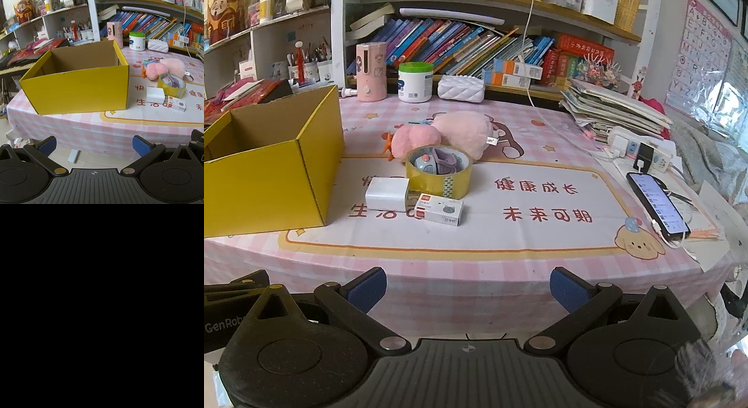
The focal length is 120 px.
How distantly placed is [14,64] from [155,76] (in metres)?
0.886

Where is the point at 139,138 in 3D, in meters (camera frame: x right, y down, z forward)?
(0.042, 0.040, 0.122)

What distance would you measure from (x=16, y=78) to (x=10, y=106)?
3.805ft

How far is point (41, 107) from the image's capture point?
0.273 metres

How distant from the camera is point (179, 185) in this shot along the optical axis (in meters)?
0.039

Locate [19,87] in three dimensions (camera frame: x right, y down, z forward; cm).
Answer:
(-106.3, -20.8, 123.2)

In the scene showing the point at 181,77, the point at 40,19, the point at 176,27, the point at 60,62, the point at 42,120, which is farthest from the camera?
the point at 40,19

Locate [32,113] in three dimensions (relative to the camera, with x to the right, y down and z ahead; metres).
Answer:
(-0.208, 0.032, 0.305)

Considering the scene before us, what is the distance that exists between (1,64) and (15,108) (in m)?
0.832

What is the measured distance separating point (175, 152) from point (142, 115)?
0.200 meters

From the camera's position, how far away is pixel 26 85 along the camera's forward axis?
0.220 metres

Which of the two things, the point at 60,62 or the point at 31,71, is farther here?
the point at 60,62

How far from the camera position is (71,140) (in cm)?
34.7

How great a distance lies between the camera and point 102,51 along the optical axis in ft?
1.329

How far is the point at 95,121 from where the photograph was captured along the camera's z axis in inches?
10.48

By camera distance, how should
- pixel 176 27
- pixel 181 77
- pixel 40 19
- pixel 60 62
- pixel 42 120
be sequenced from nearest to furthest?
1. pixel 42 120
2. pixel 181 77
3. pixel 60 62
4. pixel 176 27
5. pixel 40 19

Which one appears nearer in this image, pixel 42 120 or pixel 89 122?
pixel 89 122

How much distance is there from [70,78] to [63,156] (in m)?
0.928

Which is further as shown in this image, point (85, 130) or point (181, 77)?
point (181, 77)

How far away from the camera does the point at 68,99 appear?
10.32 inches

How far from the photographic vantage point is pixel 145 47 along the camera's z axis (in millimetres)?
623

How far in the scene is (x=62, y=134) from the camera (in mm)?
334

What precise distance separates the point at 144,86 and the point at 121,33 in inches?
15.59
